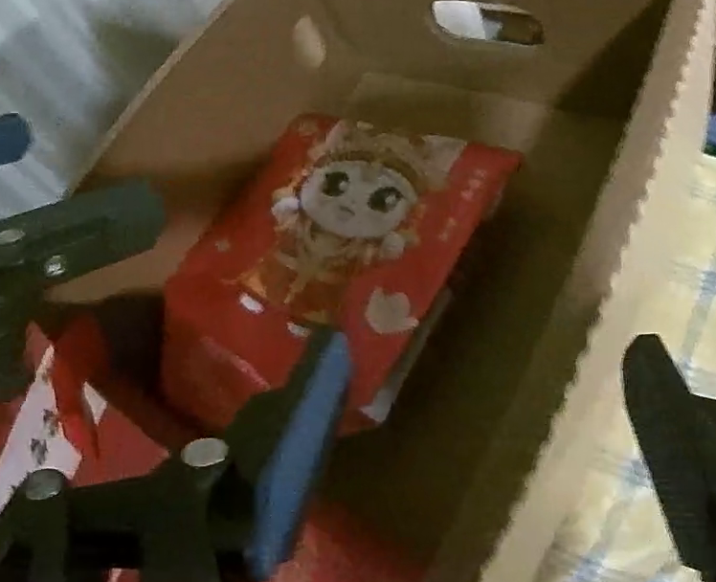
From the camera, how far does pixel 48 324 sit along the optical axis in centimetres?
23.1

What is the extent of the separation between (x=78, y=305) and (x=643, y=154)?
241 millimetres

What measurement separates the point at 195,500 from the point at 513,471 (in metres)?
0.079

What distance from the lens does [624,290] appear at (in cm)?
15.5

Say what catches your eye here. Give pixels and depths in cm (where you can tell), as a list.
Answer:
- open cardboard box (597, 222): 14.4 cm
- cartoon cat (329, 260)

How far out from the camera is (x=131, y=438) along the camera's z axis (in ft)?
0.607

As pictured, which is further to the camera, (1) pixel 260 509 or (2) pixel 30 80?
(2) pixel 30 80

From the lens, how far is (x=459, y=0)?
262 millimetres

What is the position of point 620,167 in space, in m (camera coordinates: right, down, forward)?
(0.072, -0.033, 0.148)

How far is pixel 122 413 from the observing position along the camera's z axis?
7.66 inches

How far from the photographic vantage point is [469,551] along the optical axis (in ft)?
0.406

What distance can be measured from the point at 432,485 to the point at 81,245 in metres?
0.178

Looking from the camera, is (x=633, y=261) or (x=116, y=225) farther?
(x=633, y=261)

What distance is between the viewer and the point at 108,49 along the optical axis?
14.19 inches

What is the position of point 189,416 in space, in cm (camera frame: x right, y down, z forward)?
(-8.0, 6.0, 26.5)

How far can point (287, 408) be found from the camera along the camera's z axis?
9.2cm

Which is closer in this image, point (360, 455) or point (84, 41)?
point (360, 455)

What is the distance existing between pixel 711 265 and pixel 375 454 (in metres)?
0.174
